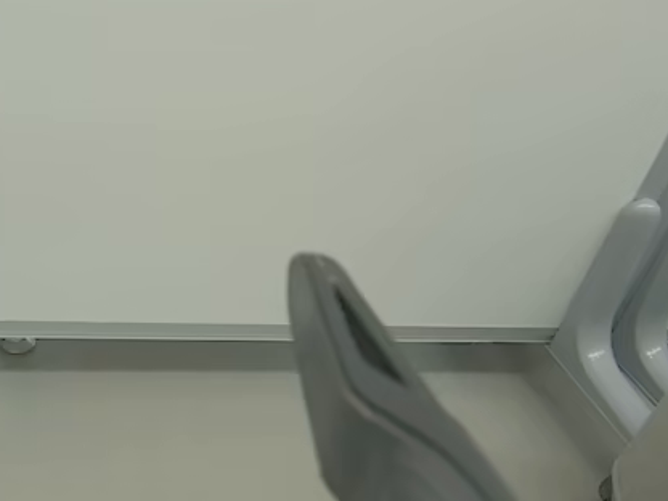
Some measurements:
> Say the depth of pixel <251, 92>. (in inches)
25.5
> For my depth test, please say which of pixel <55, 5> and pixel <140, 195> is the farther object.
pixel <140, 195>
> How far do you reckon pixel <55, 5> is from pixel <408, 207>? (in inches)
14.5
